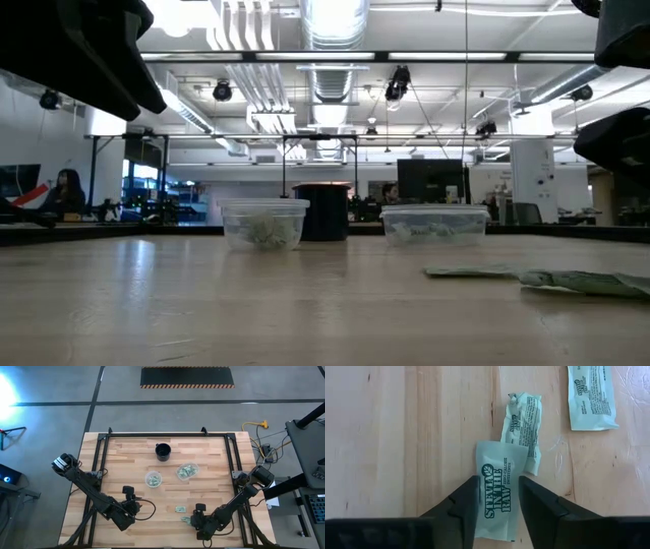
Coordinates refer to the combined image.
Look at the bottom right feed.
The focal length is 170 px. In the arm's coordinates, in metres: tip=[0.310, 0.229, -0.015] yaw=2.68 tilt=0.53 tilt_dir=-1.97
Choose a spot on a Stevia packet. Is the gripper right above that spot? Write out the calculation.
Stevia packet: at (498, 490)
Where the gripper would land: (502, 485)
Gap right in the picture ≈ -0.003 m
Gap up in the picture ≈ -0.004 m
Picture right, in the arm's axes = (cos(yaw), sin(yaw)) = (cos(2.68), sin(2.68)) = (-0.895, 0.445)
Picture up, in the arm's axes = (-sin(yaw), cos(yaw)) = (-0.445, -0.895)
Move = gap right × picture right + gap up × picture up = -0.003 × (-0.895, 0.445) + (-0.004) × (-0.445, -0.895) = (0.004, 0.002) m
Target = tip + move = (0.310, 0.229) + (0.004, 0.002) = (0.314, 0.231) m
Length of the move = √(0.004² + 0.002²) = 0.004 m
Lined up (within 0.02 m)? 0.004 < 0.02, so yes
